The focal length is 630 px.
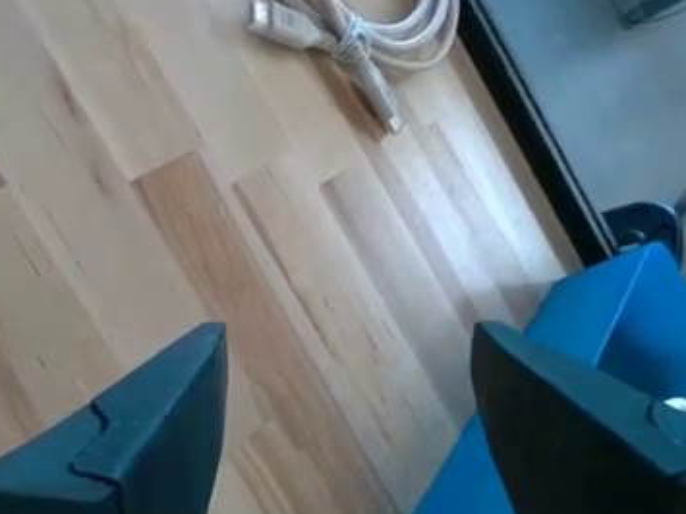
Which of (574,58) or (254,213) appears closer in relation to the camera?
(254,213)

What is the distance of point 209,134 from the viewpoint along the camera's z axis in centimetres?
29.2

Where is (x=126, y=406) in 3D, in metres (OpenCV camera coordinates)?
(-0.025, 0.017, 0.072)

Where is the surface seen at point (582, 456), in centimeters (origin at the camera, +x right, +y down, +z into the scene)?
(2.8, 2.4, 7.6)

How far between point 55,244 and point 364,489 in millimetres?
179

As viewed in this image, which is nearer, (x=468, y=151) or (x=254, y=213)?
(x=254, y=213)

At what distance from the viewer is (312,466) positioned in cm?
28.4

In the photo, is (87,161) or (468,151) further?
(468,151)

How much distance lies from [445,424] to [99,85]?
0.795ft

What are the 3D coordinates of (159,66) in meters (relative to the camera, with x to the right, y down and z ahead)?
(-0.085, -0.088, 0.283)

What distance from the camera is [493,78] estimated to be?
1.450 ft

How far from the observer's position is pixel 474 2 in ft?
1.398

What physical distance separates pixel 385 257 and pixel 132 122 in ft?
0.495

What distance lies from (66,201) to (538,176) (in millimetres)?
331

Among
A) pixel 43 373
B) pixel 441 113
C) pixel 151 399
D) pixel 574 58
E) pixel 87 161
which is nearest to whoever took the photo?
pixel 151 399

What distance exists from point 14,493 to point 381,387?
28.9cm

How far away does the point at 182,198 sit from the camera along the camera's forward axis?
274 mm

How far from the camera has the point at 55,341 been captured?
0.226 metres

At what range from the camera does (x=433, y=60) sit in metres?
0.393

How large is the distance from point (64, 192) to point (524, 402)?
209 millimetres

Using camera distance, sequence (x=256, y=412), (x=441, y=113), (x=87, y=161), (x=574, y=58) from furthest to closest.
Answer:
(x=574, y=58), (x=441, y=113), (x=256, y=412), (x=87, y=161)

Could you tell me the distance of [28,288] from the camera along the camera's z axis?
0.737 ft

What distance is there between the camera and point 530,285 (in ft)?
1.383
